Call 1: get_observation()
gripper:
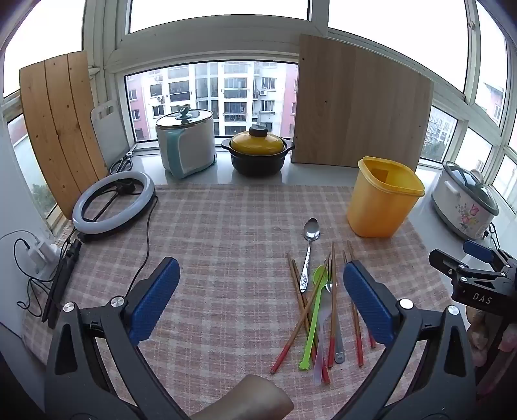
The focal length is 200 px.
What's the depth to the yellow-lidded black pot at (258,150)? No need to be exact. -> The picture puts the yellow-lidded black pot at (258,150) at a depth of 0.49 m.
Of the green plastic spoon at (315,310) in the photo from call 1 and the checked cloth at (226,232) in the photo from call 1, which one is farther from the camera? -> Between the checked cloth at (226,232) in the photo from call 1 and the green plastic spoon at (315,310) in the photo from call 1, the more distant from the lens is the checked cloth.
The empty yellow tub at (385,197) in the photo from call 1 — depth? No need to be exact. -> Looking through the camera, the empty yellow tub at (385,197) in the photo from call 1 is about 0.30 m away.
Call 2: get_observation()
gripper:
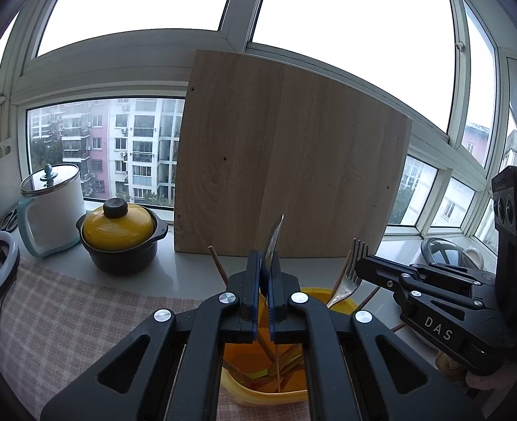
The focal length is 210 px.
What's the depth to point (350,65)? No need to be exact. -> The estimated depth of point (350,65) from the camera is 0.42 m.
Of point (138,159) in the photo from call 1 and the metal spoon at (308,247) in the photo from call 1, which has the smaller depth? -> Looking at point (138,159) in the photo from call 1 and the metal spoon at (308,247) in the photo from call 1, the camera sits closer to the metal spoon at (308,247) in the photo from call 1.
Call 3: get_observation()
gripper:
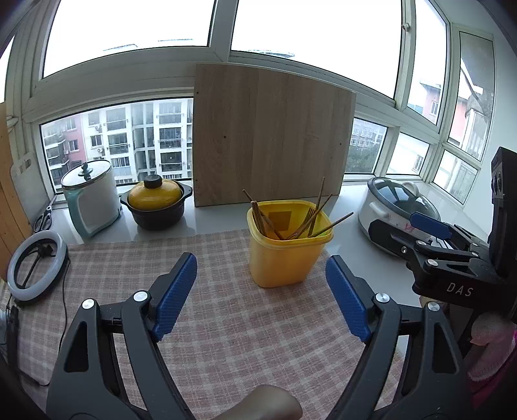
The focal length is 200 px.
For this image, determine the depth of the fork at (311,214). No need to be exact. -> The depth at the fork at (311,214) is 0.39 m.
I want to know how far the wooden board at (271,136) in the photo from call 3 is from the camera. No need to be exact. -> From the lens, the wooden board at (271,136) in the photo from call 3 is about 0.56 m away.
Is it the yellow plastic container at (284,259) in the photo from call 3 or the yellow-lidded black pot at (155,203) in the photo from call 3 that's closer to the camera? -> When the yellow plastic container at (284,259) in the photo from call 3 and the yellow-lidded black pot at (155,203) in the photo from call 3 are compared by distance to the camera, the closer is the yellow plastic container.
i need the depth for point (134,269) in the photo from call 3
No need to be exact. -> The z-distance from the camera to point (134,269) in the photo from call 3 is 0.35 m.
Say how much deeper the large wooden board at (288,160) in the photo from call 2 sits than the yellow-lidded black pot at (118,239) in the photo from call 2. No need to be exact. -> The distance from the camera to the large wooden board at (288,160) in the photo from call 2 exceeds that to the yellow-lidded black pot at (118,239) in the photo from call 2 by 0.11 m.
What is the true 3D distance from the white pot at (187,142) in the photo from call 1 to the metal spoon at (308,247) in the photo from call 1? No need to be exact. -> The Euclidean distance from the white pot at (187,142) in the photo from call 1 to the metal spoon at (308,247) in the photo from call 1 measures 0.38 m.
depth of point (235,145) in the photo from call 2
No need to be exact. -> From the lens, point (235,145) in the photo from call 2 is about 0.37 m away.
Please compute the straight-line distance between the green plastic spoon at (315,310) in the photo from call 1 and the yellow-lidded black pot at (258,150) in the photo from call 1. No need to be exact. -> distance from the green plastic spoon at (315,310) in the photo from call 1 to the yellow-lidded black pot at (258,150) in the photo from call 1 is roughly 0.38 m
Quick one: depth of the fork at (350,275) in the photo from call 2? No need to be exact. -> The camera sees the fork at (350,275) in the photo from call 2 at a depth of 0.16 m.
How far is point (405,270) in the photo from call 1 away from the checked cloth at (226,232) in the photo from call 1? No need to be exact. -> A straight line from point (405,270) in the photo from call 1 to the checked cloth at (226,232) in the photo from call 1 would be 0.38 m long.
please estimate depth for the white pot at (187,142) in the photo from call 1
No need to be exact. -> By my estimate, the white pot at (187,142) in the photo from call 1 is 0.46 m from the camera.
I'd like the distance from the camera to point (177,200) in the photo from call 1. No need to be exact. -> Point (177,200) in the photo from call 1 appears at a camera distance of 0.45 m.
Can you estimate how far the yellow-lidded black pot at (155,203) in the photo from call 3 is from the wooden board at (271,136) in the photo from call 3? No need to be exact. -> Between the wooden board at (271,136) in the photo from call 3 and the yellow-lidded black pot at (155,203) in the photo from call 3, the distance is 0.37 m.
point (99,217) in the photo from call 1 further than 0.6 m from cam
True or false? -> false
